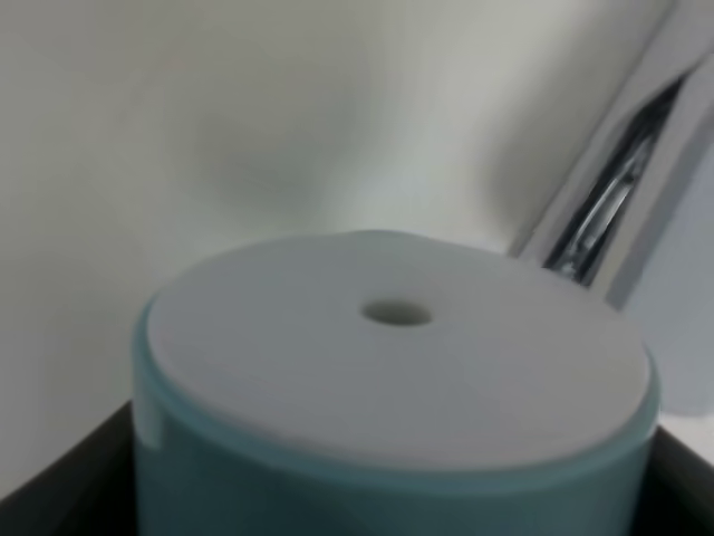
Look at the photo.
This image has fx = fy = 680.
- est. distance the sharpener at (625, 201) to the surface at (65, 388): 0.201 m
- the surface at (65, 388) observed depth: 0.233 m
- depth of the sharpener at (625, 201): 0.234 m
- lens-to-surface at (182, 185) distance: 0.219 m
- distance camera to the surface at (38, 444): 0.239 m
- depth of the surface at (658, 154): 0.230 m
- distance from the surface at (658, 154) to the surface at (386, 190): 0.092 m
